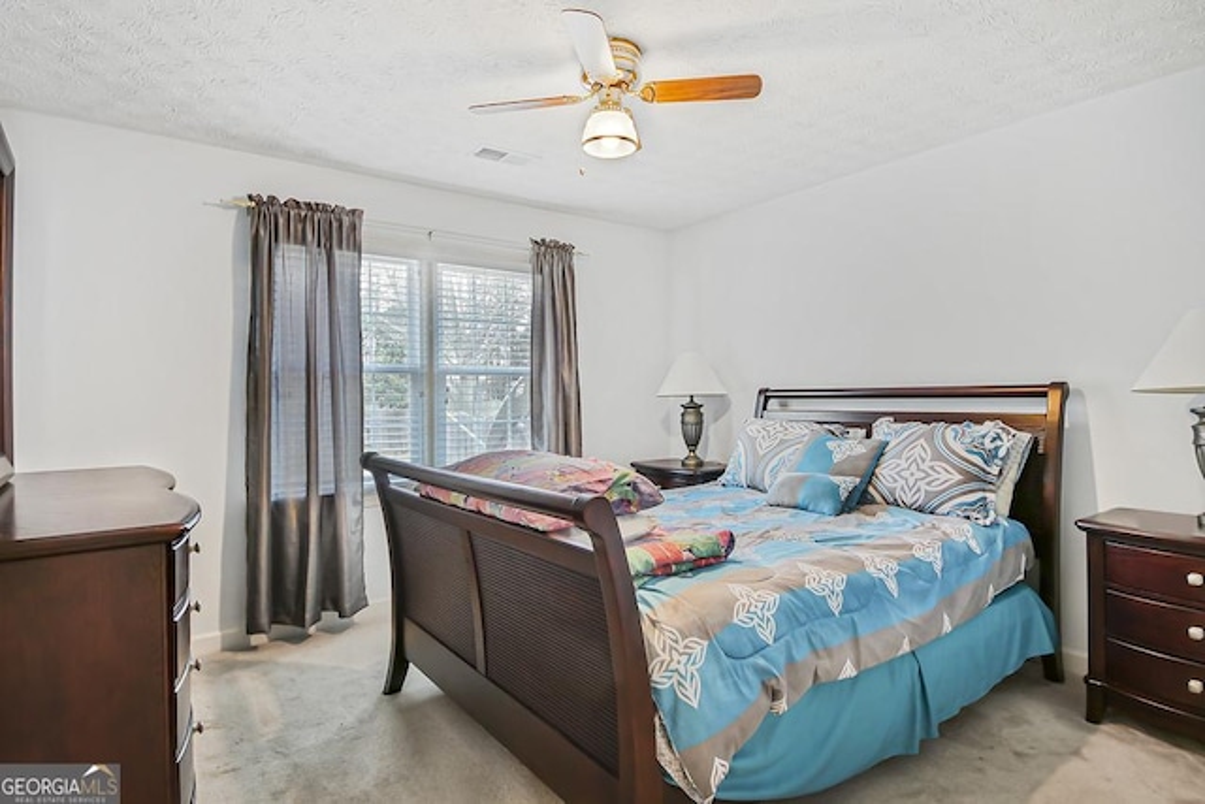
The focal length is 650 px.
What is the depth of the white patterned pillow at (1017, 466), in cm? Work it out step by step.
Edges: (1021, 430), (1005, 517)
True size ≈ 38.6 cm
Apparent size = √((1021 − 1005)² + (517 − 430)²) = 88 px
Distance = focal length × true size ÷ apparent size = 650 × 38.6 ÷ 88 = 285.1 cm
